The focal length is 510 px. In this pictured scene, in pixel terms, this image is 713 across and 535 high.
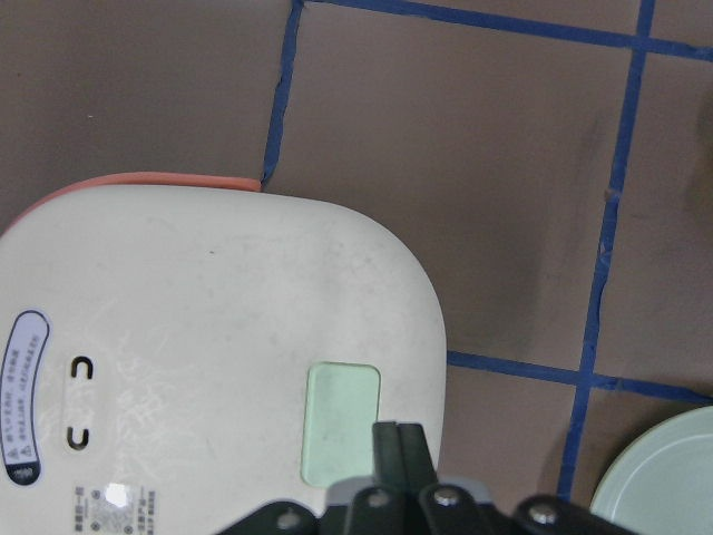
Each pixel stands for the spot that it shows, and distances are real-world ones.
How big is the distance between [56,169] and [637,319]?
16.91 inches

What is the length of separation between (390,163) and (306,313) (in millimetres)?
208

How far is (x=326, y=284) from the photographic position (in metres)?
0.183

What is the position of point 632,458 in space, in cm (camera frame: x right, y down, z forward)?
(18.2, 13.2, 34.7)

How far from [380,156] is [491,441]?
0.219 m

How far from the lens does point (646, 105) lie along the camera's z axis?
36.1 centimetres

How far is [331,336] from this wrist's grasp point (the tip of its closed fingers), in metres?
0.047

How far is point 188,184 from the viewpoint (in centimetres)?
21.0

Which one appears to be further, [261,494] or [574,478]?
[574,478]

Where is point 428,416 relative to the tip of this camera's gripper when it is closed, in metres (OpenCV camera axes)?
(0.013, -0.004, 0.032)

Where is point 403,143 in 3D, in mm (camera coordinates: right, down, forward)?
(29, -86, 366)

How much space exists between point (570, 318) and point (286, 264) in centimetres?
25.6

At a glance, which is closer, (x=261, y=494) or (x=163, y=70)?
(x=261, y=494)

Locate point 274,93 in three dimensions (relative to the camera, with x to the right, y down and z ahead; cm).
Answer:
(-6.3, -12.2, 36.7)

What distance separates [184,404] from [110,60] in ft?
0.966

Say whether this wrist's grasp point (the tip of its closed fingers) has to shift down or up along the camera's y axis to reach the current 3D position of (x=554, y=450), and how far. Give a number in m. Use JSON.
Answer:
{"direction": "down", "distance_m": 0.074}

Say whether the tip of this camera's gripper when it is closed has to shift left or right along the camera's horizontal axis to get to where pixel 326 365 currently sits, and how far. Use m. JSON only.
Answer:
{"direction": "left", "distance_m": 0.024}

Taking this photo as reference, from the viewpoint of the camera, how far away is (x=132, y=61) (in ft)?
1.206

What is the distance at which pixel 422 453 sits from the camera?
137 millimetres

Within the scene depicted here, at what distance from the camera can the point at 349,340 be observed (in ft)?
0.602

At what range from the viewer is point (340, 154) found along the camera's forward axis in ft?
1.203

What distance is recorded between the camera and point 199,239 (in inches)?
7.22

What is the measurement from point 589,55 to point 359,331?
295mm

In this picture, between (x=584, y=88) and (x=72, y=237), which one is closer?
(x=72, y=237)

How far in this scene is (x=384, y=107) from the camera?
0.365 metres
